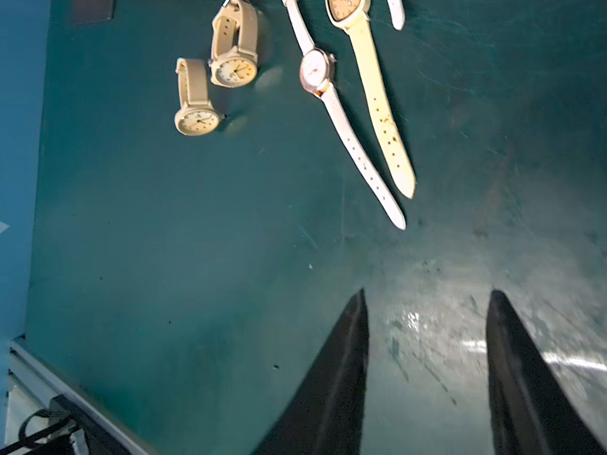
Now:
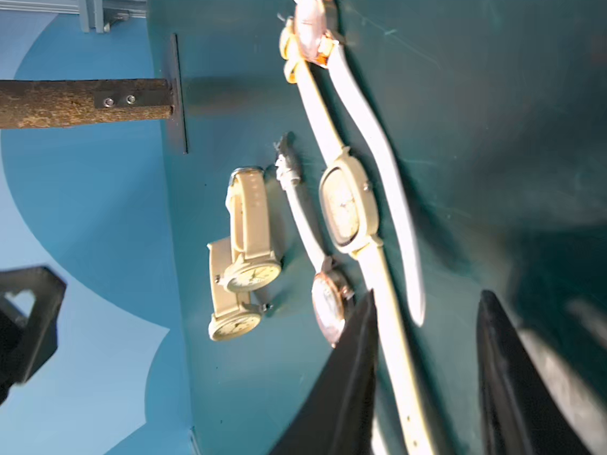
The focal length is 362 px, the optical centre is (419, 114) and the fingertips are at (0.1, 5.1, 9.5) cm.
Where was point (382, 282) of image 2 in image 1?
[366, 40]
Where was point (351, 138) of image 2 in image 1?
out of view
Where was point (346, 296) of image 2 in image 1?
[332, 61]
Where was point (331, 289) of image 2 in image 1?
[322, 56]
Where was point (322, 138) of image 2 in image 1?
out of view
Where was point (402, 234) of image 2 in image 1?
[393, 5]
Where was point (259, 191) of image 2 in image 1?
[252, 11]
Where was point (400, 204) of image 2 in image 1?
out of view
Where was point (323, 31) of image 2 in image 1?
out of view
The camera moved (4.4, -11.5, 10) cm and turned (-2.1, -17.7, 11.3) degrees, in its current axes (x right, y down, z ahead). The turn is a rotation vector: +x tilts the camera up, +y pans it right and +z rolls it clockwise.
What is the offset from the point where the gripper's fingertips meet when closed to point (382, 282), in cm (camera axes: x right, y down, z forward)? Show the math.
In image 1: (366, 40)
Lens distortion: small, but non-square pixels can throw off triangulation
Estimated depth ≈ 13.6 cm
Right of the camera ≈ -1.4 cm
Down from the camera ≈ 5.9 cm
Offset = (right, down, depth) - fingertips = (-1.4, 5.9, 13.6) - (0.1, 5.1, 9.5) = (-1.5, 0.8, 4.1) cm
Would closing now pinch that exact spot? no
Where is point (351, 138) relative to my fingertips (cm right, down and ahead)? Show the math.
In image 1: out of view, so can't triangulate
Estimated depth ≈ 15.4 cm
Right of the camera = (x - centre x) × depth / focal length = (351 - 419) × 15.4 / 362 = -2.9 cm
Down from the camera = (y - centre y) × depth / focal length = (138 - 114) × 15.4 / 362 = 1.0 cm
Offset = (right, down, depth) - fingertips = (-2.9, 1.0, 15.4) - (0.1, 5.1, 9.5) = (-3.0, -4.1, 5.9) cm
Would closing now pinch that exact spot? no
